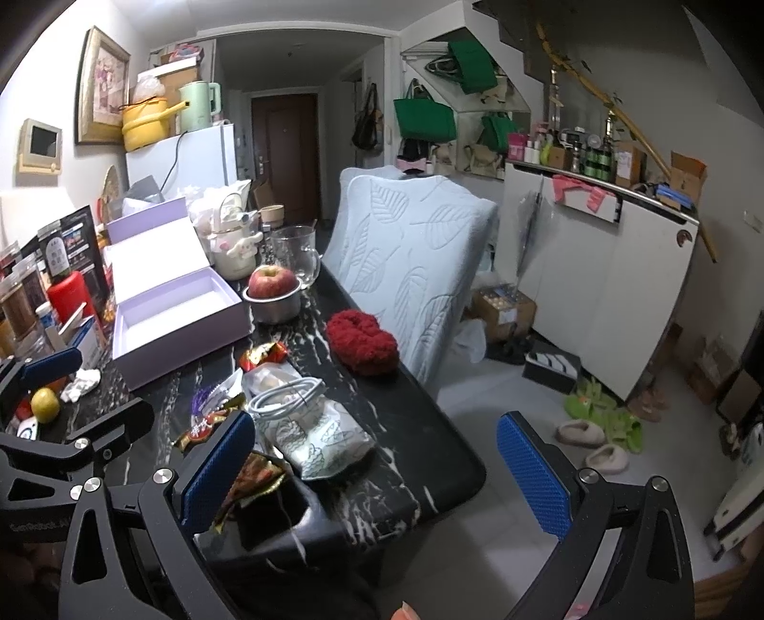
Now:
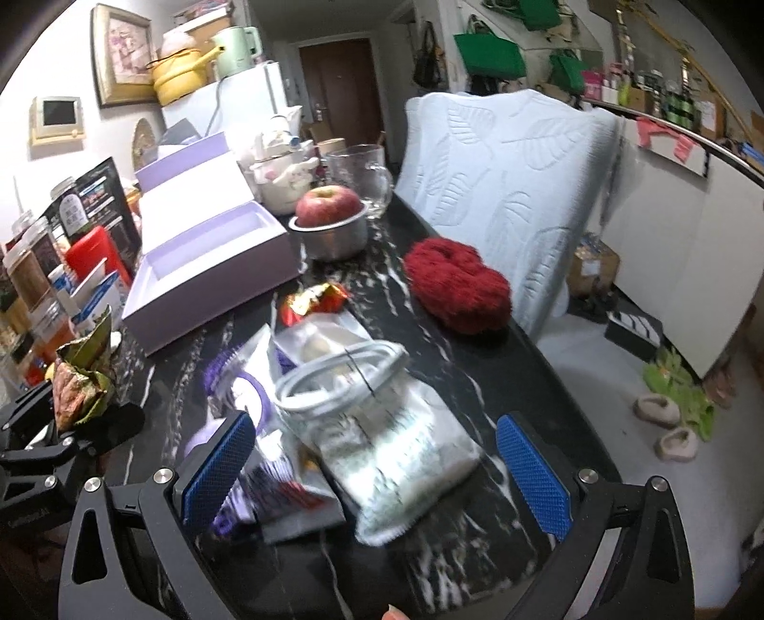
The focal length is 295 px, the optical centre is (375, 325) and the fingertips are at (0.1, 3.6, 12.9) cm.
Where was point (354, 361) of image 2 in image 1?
[294, 388]
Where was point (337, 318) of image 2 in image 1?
[281, 366]
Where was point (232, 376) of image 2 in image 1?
[216, 400]
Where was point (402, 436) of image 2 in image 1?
[323, 427]
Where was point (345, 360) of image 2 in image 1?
[288, 388]
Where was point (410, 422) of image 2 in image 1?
[327, 420]
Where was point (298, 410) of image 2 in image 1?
[264, 413]
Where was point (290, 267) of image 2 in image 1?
[243, 329]
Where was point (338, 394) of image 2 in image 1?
[286, 404]
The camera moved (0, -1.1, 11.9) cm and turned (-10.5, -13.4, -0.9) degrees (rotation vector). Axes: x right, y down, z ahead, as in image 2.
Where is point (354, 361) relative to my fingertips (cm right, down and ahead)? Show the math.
In image 1: (294, 388)
Lens distortion: too large to triangulate
Depth ≈ 15.1 cm
Right of the camera = (x − centre x) × depth / focal length = (354 − 375) × 15.1 / 295 = -1.1 cm
Down from the camera = (y − centre y) × depth / focal length = (361 − 325) × 15.1 / 295 = 1.8 cm
Offset = (right, down, depth) − fingertips = (-1.1, 1.8, 15.1) − (0.1, 3.6, 12.9) = (-1.2, -1.8, 2.2) cm
Would closing now pinch that exact spot? no
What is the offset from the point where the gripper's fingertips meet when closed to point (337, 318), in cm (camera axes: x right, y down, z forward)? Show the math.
In image 1: (281, 366)
Lens distortion: too large to triangulate
Depth ≈ 23.0 cm
Right of the camera = (x − centre x) × depth / focal length = (337 − 375) × 23.0 / 295 = -3.0 cm
Down from the camera = (y − centre y) × depth / focal length = (318 − 325) × 23.0 / 295 = -0.5 cm
Offset = (right, down, depth) − fingertips = (-3.0, -0.5, 23.0) − (0.1, 3.6, 12.9) = (-3.1, -4.1, 10.1) cm
Would closing now pinch that exact spot? no
